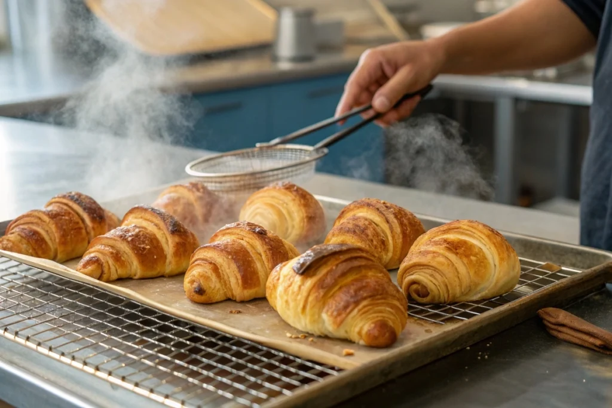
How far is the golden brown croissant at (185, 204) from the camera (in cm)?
155.6
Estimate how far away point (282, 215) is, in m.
1.512
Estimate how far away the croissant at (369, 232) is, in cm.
142.1
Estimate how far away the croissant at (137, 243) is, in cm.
140.9
